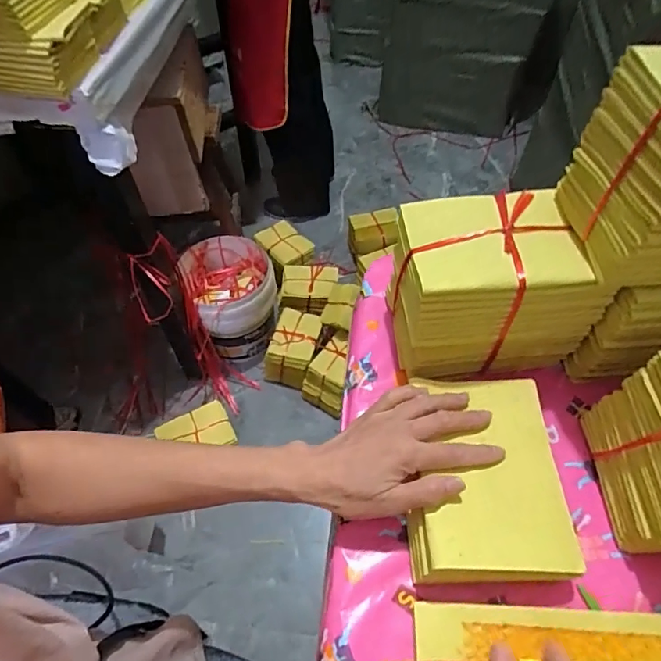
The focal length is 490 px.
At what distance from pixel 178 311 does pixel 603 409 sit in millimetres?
962

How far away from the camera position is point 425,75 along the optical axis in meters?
1.736

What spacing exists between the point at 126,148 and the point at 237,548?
0.849 m

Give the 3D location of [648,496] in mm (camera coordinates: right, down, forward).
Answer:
(239, 125, 368)

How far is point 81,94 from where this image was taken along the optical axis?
70.3 cm

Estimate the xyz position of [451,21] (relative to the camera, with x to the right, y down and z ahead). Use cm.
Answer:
(38.2, -97.1, 153.6)

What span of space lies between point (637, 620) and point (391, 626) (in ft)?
0.600

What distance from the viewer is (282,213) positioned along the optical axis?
1.779m

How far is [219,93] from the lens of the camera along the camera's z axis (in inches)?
86.38

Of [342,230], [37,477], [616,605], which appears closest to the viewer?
[37,477]

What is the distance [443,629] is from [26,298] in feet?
4.395

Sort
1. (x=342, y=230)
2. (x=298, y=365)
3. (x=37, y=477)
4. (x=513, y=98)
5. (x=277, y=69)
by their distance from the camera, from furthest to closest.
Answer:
(x=513, y=98), (x=342, y=230), (x=277, y=69), (x=298, y=365), (x=37, y=477)

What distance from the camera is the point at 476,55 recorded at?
1.653m

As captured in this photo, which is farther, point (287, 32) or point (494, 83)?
point (494, 83)

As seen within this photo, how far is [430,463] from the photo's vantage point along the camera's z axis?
384mm

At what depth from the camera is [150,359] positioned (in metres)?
1.436

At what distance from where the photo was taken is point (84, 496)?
1.148ft

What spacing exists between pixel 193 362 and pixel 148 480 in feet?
3.182

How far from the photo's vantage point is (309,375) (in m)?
1.252

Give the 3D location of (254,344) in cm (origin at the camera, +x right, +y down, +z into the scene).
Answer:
(-20.9, 4.0, 134.3)

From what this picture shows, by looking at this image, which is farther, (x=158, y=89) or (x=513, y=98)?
(x=513, y=98)

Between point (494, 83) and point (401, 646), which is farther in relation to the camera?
point (494, 83)

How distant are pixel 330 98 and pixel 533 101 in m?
0.825
